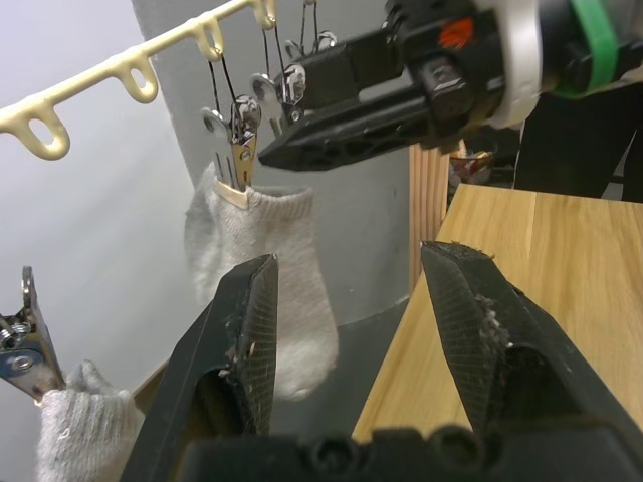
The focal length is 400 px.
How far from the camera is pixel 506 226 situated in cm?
45.6

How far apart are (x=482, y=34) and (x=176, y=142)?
0.99m

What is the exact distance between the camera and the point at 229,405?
0.215 ft

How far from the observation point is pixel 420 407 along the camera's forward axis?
0.29m

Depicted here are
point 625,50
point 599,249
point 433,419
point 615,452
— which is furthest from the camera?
point 599,249

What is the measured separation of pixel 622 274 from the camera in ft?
1.22

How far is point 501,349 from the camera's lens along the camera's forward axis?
0.211ft

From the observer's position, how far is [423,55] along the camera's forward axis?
143 mm

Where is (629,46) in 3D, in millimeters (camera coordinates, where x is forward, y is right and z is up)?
(133, 103, 66)

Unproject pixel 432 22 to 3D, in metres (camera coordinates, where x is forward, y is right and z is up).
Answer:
(0.144, 0.039, 0.080)

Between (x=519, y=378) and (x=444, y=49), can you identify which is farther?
(x=444, y=49)

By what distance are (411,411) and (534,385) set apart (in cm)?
24.6

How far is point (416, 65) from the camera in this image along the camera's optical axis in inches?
5.69

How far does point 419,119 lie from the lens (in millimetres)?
144

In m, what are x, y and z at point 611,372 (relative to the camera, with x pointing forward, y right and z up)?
(0.295, 0.215, -0.099)

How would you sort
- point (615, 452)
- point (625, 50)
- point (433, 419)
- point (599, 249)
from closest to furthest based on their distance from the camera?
point (615, 452), point (625, 50), point (433, 419), point (599, 249)

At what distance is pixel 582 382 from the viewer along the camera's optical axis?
0.06m

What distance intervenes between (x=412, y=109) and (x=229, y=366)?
0.371 feet

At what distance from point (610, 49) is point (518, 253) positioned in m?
0.31

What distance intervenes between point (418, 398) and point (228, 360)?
26.5cm

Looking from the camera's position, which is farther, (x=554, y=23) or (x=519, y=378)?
(x=554, y=23)

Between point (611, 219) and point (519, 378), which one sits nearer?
point (519, 378)

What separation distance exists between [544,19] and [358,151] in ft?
0.25
